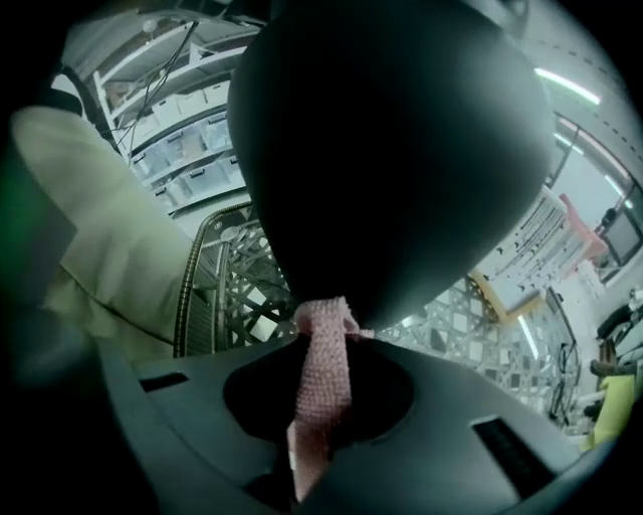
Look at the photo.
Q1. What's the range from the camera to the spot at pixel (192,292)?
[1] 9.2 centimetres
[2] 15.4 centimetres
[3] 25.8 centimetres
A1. [2] 15.4 centimetres

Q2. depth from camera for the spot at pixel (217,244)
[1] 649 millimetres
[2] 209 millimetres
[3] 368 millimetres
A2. [2] 209 millimetres

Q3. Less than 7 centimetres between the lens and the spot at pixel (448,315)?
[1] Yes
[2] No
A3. [2] No

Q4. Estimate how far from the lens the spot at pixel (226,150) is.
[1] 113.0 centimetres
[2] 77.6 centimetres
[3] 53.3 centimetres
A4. [1] 113.0 centimetres

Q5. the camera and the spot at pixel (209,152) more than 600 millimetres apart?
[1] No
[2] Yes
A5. [2] Yes

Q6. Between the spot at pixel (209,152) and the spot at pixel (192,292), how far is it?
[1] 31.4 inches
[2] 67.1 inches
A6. [2] 67.1 inches

